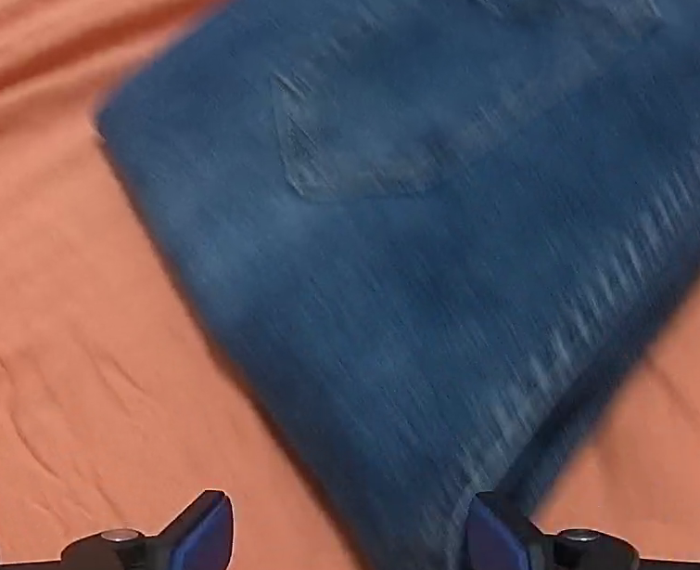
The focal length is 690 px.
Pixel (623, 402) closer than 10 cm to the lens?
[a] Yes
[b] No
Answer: [b] No
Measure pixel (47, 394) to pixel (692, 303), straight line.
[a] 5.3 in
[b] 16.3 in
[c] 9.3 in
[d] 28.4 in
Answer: [c] 9.3 in
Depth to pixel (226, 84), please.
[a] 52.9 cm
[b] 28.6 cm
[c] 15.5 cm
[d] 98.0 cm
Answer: [b] 28.6 cm
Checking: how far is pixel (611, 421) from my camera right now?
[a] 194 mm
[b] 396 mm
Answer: [a] 194 mm
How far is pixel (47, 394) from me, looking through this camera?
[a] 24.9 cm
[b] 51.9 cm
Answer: [a] 24.9 cm
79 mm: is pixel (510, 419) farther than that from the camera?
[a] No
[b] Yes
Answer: [b] Yes
